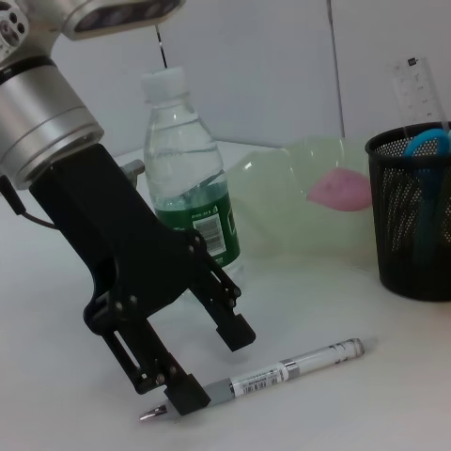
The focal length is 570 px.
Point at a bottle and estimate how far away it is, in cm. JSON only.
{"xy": [183, 160], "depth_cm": 40.6}
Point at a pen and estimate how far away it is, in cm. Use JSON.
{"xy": [225, 390], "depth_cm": 32.9}
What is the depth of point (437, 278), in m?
0.38
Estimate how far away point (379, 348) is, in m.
0.35
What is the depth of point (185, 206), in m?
0.41
